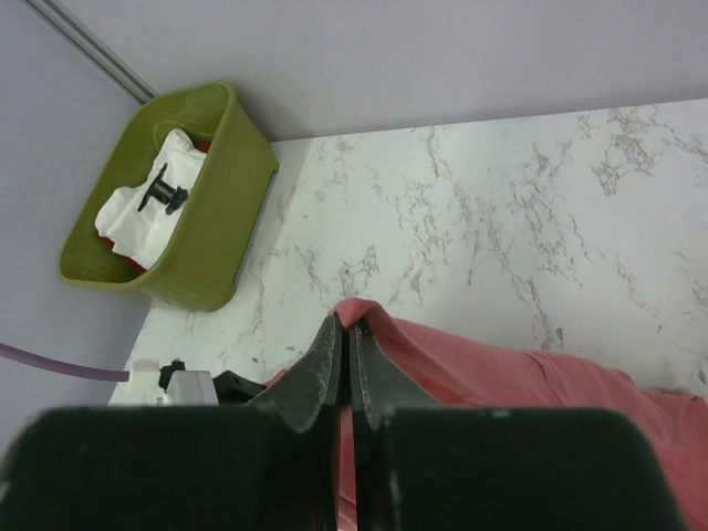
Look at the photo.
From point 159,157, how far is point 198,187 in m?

0.289 meters

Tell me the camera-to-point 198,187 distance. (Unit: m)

0.621 meters

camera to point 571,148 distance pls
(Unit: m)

0.569 meters

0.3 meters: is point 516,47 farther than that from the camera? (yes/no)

yes

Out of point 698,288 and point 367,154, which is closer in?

point 698,288

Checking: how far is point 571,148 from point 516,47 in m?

0.150 meters

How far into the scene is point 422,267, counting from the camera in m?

0.593 meters

